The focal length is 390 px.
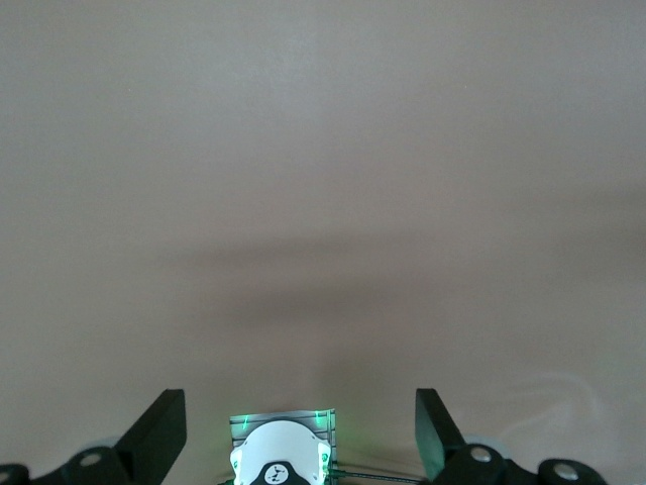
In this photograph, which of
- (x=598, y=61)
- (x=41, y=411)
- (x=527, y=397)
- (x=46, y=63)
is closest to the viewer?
(x=46, y=63)

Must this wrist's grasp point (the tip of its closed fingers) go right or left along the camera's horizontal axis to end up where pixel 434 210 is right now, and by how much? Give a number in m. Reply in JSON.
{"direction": "right", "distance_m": 0.188}

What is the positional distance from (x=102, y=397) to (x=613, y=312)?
0.94m

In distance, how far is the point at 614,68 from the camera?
1.985 ft

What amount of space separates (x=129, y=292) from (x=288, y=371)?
0.30 metres

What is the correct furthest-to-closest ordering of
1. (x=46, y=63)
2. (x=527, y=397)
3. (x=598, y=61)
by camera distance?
(x=527, y=397), (x=598, y=61), (x=46, y=63)

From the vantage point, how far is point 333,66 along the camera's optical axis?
1.874 feet

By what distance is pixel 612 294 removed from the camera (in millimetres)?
711

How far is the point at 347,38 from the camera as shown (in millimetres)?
563

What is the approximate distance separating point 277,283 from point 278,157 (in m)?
0.20

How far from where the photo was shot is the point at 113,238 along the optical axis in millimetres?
610

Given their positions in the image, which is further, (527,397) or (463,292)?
(527,397)

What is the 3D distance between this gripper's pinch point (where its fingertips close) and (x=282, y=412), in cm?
60.9

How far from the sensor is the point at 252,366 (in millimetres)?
688

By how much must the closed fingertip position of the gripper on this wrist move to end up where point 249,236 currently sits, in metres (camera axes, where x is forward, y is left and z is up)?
(0.463, 0.112, 0.078)

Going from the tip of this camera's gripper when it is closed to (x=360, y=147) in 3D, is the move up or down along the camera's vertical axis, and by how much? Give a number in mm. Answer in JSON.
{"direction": "up", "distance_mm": 217}

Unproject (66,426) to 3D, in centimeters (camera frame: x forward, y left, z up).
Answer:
(68.9, 46.2, -32.0)

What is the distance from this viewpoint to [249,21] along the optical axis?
1.793 ft

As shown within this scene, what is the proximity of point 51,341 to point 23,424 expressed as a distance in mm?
175

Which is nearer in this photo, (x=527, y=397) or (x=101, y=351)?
(x=101, y=351)

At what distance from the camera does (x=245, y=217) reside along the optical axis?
61.9 cm

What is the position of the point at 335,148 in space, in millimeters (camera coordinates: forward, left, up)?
(602, -15, 152)

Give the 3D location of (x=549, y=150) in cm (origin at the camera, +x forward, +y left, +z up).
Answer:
(63.0, -36.3, 15.7)

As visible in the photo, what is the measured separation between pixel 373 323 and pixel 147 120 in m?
0.48

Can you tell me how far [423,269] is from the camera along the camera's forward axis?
66.7 centimetres
